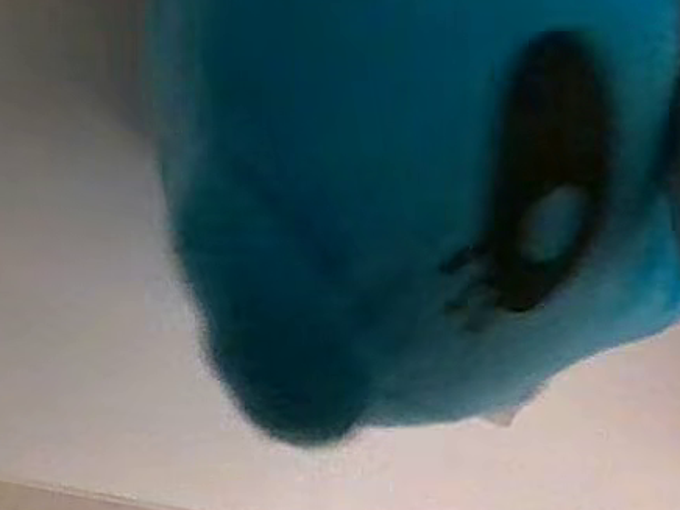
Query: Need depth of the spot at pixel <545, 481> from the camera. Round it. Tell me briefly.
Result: The spot at pixel <545, 481> appears at a camera distance of 9in.
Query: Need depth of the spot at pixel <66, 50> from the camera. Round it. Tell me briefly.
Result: The spot at pixel <66, 50> appears at a camera distance of 7in.
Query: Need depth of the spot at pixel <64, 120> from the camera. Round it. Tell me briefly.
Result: The spot at pixel <64, 120> appears at a camera distance of 7in.
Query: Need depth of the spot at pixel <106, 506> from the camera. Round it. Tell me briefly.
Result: The spot at pixel <106, 506> appears at a camera distance of 7in.
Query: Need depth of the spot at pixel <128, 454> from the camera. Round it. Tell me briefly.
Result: The spot at pixel <128, 454> appears at a camera distance of 7in.
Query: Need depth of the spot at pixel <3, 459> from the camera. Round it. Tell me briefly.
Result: The spot at pixel <3, 459> appears at a camera distance of 7in.
